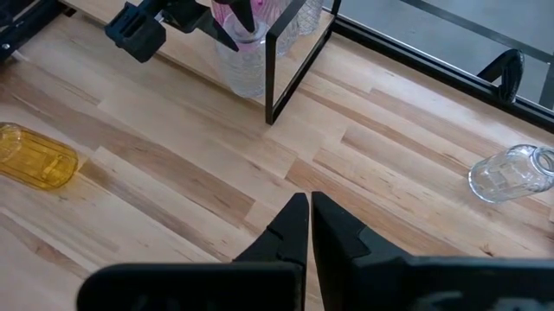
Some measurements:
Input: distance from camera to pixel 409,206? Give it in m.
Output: Roughly 0.386 meters.
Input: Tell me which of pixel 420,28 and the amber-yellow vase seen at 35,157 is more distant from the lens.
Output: Farther: pixel 420,28
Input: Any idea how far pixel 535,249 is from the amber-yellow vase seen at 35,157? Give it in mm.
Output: Around 636 millimeters, point to point.
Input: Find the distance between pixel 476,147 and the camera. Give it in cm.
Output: Around 42.4 centimeters.
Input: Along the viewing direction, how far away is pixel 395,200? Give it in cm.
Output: Roughly 38.8 centimeters.
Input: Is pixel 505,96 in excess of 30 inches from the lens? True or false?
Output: False
